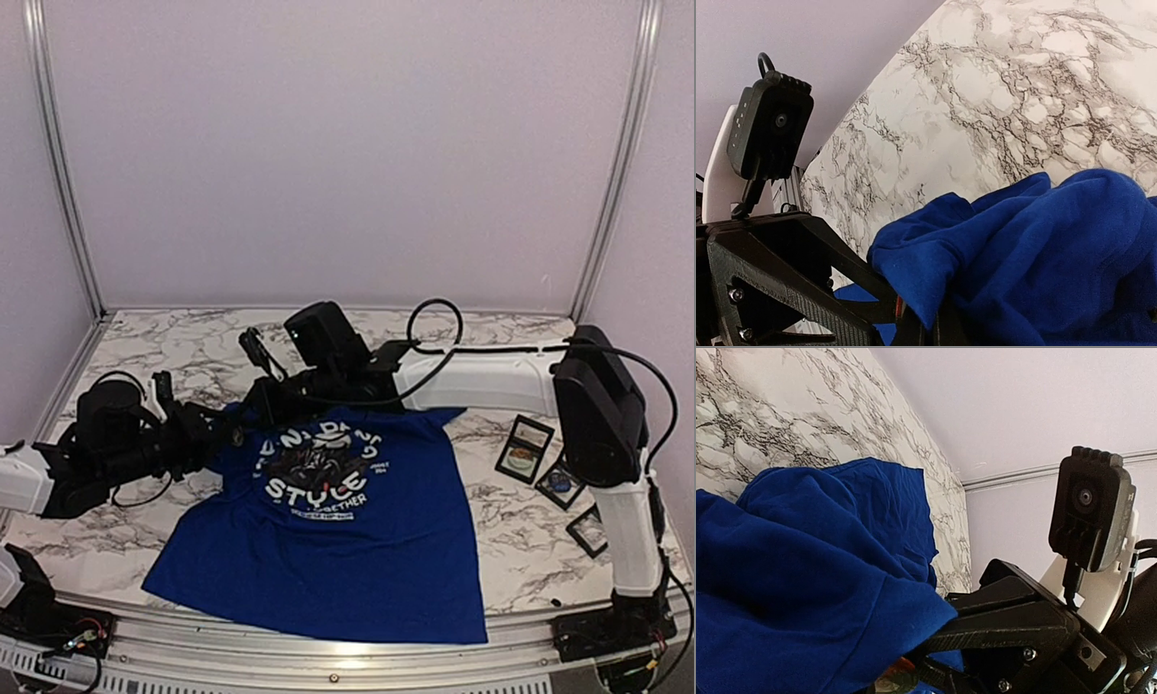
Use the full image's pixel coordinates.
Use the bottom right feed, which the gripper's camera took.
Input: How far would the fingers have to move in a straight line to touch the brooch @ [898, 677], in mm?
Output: 6 millimetres
